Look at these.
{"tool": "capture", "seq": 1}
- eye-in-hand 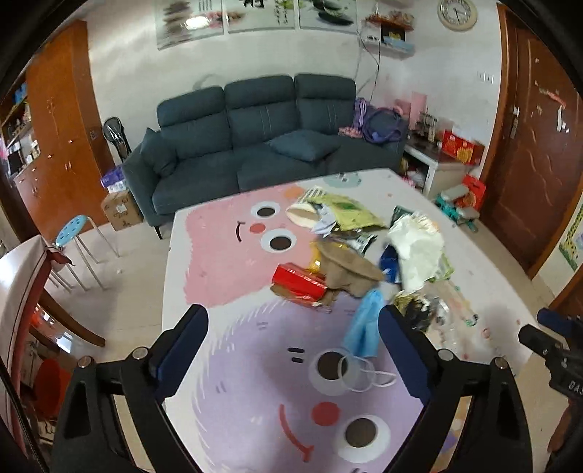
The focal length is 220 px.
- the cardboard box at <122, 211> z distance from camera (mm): 1487
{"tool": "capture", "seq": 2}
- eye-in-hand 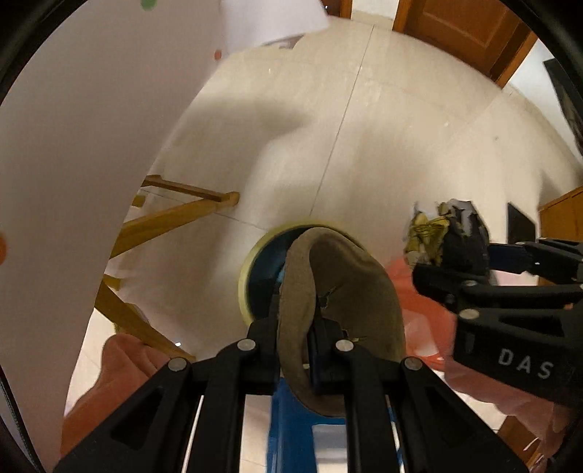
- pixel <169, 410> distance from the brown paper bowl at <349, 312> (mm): 132
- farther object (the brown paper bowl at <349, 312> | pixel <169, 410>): brown paper bowl at <349, 312>
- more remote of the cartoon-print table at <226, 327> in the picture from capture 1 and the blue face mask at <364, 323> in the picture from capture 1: cartoon-print table
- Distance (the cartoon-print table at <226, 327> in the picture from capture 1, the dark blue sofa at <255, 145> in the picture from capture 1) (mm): 1593
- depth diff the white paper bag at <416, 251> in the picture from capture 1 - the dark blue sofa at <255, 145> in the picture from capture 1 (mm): -1308
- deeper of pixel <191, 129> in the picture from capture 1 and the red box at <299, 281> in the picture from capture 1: pixel <191, 129> in the picture from capture 1
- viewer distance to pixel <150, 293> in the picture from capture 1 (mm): 1123
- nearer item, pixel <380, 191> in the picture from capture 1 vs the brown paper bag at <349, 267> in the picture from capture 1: brown paper bag at <349, 267> in the picture from capture 1
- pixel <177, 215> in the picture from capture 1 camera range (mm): 515
